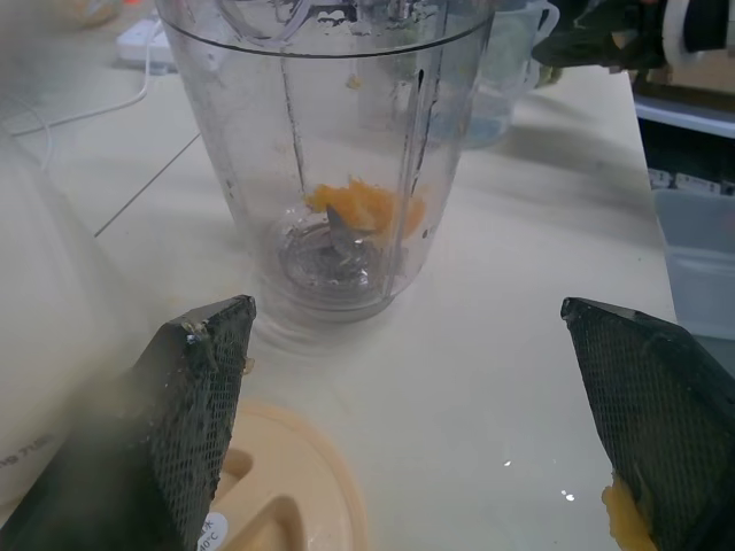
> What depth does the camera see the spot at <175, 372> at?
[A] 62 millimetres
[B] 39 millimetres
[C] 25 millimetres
[A]
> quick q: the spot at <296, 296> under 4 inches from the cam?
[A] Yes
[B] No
[B]
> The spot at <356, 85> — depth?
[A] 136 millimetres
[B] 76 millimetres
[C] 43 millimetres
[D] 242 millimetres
[A]
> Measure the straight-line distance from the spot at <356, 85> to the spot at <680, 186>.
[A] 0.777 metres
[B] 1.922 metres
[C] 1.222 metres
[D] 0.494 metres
[C]
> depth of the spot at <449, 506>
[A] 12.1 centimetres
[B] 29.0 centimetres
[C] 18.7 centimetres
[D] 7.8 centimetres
[C]
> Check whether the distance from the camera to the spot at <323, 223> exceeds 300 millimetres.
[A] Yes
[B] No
[B]
